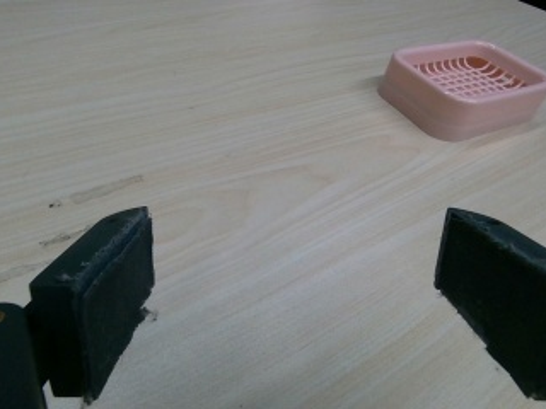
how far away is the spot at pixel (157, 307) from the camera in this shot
Roughly 16.5 cm from the viewpoint.
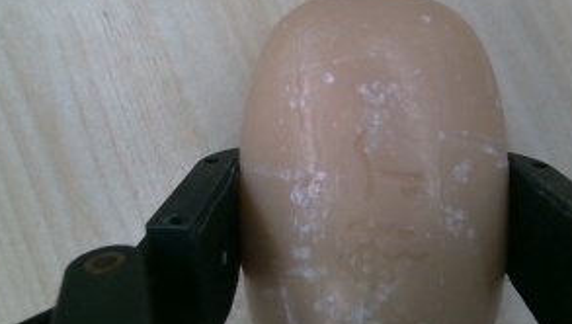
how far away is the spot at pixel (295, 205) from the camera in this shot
Roughly 7.1 cm from the viewpoint.
